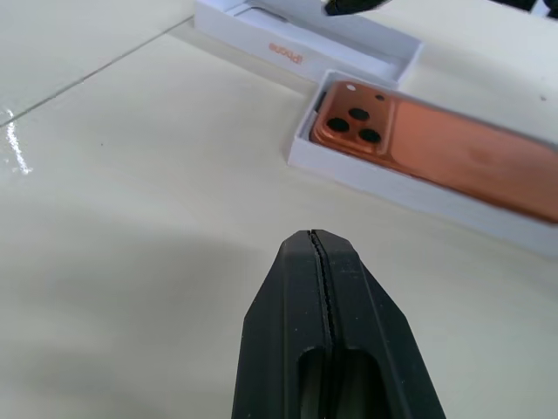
more distant: the surface at (266,173) or the surface at (382,63) ... the surface at (382,63)
Distance (the surface at (464,150), the surface at (257,332)) ... 19.9 cm
the surface at (205,238) depth (from camera) ... 16.2 cm
the surface at (385,132) distance to camera ... 20.7 cm
camera-to-surface at (257,332) distance ... 6.1 cm
the surface at (194,65) depth (from camera) ... 25.8 cm
the surface at (464,150) depth value ... 21.0 cm
